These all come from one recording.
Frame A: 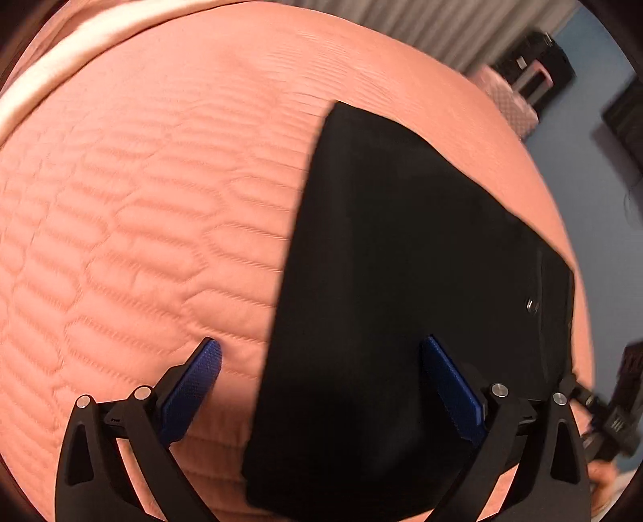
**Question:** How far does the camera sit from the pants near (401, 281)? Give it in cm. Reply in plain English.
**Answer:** The camera is 16.0 centimeters from the pants near (401, 281).

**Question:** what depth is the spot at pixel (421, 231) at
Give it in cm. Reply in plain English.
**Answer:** Close to 18.4 centimeters.

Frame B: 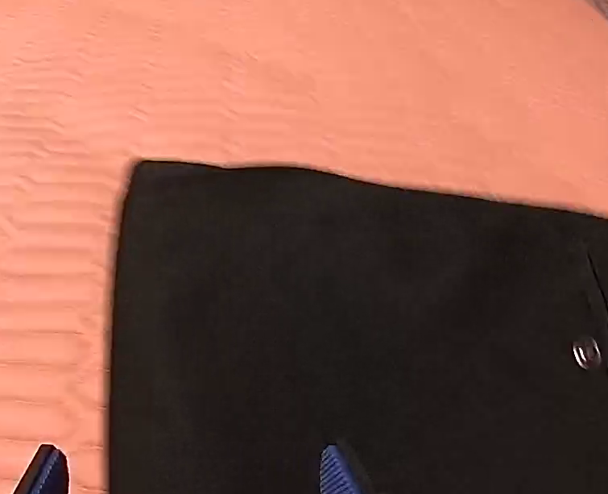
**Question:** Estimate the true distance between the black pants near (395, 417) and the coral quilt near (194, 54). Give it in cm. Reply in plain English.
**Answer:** ~31.8 centimeters

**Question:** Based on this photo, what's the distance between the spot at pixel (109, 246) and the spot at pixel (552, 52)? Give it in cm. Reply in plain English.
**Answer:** About 53.1 centimeters.

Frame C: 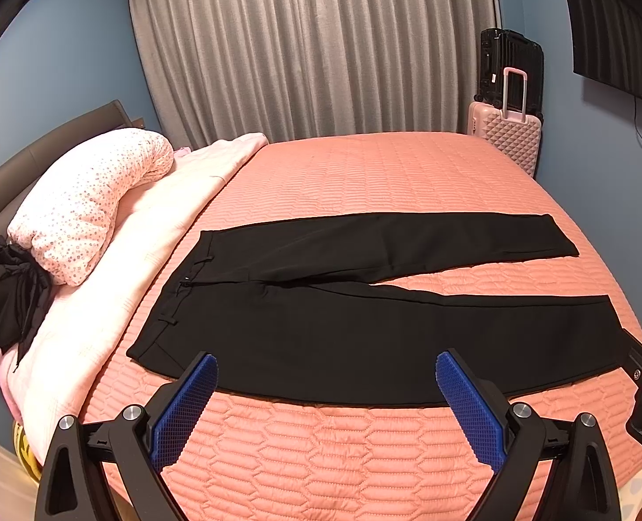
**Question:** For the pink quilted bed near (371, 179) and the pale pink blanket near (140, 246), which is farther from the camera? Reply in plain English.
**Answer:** The farther one is the pink quilted bed.

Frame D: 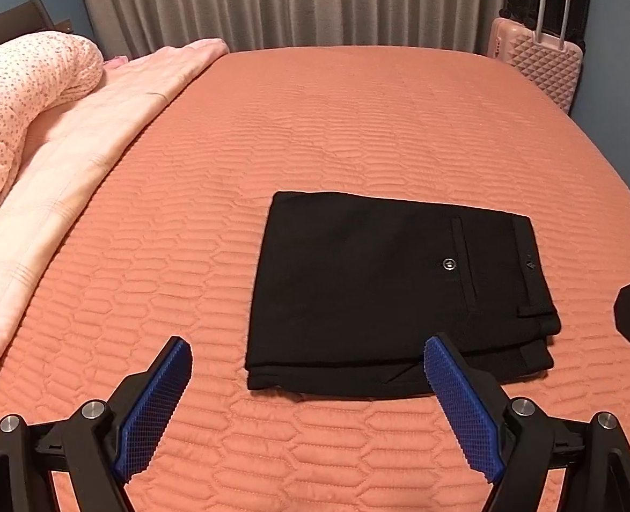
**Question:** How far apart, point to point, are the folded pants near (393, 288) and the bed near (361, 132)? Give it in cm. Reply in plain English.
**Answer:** About 36.7 centimeters apart.

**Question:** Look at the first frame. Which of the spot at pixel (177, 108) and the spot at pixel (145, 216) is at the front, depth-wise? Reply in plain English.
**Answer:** It looks like the spot at pixel (145, 216) is nearer.

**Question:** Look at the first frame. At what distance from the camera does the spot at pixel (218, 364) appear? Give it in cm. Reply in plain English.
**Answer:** Maybe 10.2 centimeters.

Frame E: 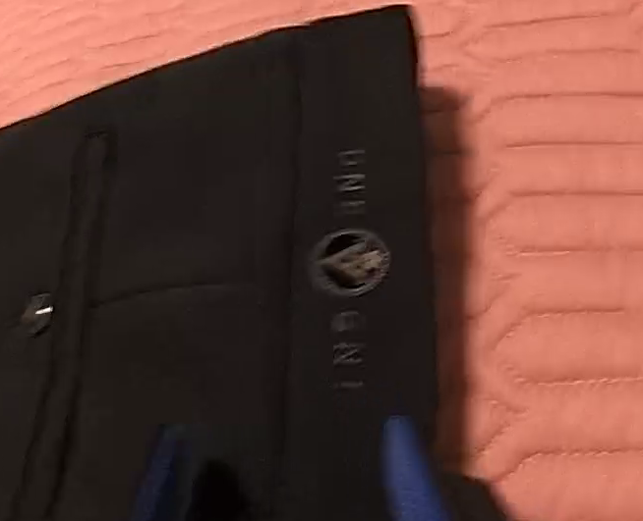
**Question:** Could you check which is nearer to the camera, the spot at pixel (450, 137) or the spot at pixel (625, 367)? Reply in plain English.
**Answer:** Going with the spot at pixel (625, 367).

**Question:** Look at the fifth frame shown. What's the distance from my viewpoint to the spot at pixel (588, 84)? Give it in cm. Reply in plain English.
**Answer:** The depth is 23.0 centimeters.

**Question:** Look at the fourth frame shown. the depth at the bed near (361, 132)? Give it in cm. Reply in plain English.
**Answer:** It's 61.1 centimeters away.

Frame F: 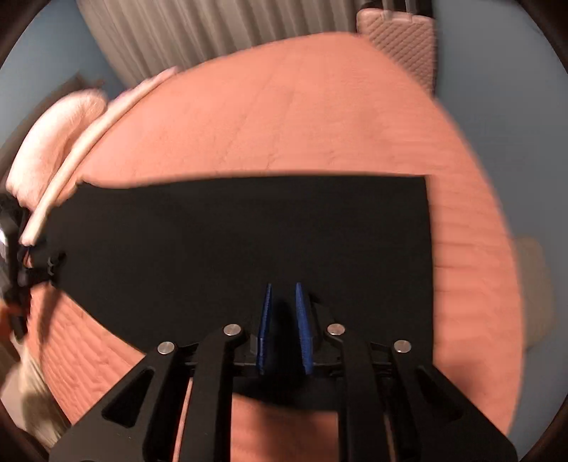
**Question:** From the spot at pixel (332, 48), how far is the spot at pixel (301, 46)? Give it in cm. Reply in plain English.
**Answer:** That's roughly 17.7 centimeters.

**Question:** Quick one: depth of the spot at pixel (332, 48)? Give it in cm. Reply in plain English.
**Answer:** 63.2 centimeters from the camera.

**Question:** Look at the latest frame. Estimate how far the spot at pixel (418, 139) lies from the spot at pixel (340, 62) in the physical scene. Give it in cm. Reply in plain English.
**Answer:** approx 44.6 centimeters

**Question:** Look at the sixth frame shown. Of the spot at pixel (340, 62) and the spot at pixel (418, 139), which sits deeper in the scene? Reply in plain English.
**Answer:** I'd go with the spot at pixel (340, 62).

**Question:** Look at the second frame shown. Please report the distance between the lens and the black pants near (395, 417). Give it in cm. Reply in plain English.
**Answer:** The depth is 18.0 centimeters.

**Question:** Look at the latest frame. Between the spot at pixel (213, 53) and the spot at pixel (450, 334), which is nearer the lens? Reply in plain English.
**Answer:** That would be the spot at pixel (450, 334).

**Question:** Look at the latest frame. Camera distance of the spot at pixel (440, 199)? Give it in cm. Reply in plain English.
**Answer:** Around 21.0 centimeters.

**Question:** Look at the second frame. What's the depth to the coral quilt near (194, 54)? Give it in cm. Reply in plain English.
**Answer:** It's about 37.7 centimeters away.

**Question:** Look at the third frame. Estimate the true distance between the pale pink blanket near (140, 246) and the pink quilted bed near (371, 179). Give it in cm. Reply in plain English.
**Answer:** About 71.0 centimeters.

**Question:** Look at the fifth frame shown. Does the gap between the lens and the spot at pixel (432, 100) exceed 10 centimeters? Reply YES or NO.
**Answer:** YES

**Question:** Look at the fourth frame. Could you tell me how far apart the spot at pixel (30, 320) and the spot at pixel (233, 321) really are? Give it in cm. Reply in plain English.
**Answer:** Close to 34.1 centimeters.

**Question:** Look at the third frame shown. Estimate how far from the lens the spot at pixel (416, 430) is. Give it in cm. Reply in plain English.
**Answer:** Around 27.4 centimeters.

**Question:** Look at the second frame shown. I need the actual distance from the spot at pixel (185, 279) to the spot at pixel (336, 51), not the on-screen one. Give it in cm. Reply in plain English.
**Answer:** Just about 27.1 centimeters.

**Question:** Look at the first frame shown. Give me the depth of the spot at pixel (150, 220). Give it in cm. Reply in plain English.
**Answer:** Its depth is about 10.7 centimeters.

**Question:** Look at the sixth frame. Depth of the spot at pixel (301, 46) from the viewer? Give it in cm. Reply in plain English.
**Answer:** 72.1 centimeters, roughly.

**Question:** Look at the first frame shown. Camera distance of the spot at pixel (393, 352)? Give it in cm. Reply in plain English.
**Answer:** Roughly 13.4 centimeters.

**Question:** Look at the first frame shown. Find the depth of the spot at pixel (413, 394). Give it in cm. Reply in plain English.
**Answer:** Somewhere near 12.4 centimeters.

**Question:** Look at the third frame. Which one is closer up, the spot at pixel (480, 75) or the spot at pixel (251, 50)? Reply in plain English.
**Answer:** The spot at pixel (480, 75) is closest.

